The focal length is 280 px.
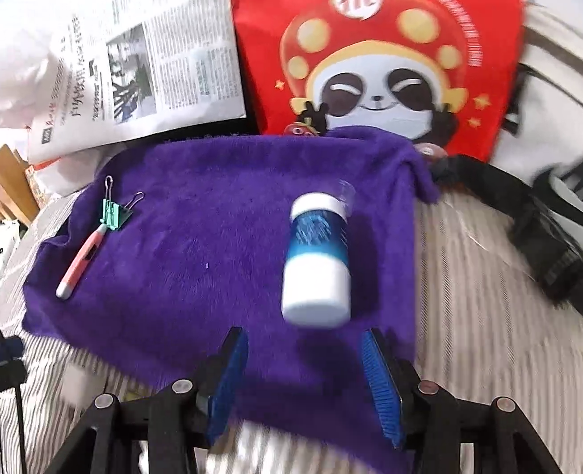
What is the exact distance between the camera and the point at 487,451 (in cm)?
4.3

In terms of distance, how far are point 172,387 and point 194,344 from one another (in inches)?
3.55

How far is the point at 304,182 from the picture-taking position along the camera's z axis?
232 millimetres

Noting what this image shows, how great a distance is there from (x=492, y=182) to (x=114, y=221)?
0.360 metres

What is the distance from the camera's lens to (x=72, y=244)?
0.717ft

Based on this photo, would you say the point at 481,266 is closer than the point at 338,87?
Yes

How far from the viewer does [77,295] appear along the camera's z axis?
19.7 cm

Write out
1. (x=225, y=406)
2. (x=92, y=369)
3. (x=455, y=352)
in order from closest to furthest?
(x=225, y=406) → (x=455, y=352) → (x=92, y=369)

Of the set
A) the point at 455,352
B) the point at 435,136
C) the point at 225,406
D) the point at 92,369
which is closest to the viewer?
the point at 225,406

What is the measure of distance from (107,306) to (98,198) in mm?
140

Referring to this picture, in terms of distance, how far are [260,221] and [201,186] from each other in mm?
85

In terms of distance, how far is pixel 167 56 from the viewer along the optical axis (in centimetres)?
20.0

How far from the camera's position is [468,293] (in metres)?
0.154

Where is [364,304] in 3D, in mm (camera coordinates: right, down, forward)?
(44, 40, 157)

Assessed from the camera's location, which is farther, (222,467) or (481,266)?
(481,266)

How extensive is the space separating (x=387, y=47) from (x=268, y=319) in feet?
0.693

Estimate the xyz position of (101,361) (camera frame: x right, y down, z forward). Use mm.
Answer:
(-147, 90, 157)

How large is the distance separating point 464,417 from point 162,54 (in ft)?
1.057

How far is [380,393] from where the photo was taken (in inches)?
3.13

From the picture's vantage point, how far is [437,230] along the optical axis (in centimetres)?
19.1

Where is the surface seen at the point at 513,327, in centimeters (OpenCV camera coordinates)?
(14.7, 5.6, 13.1)

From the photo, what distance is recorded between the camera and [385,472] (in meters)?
0.092

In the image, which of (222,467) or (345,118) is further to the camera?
(345,118)
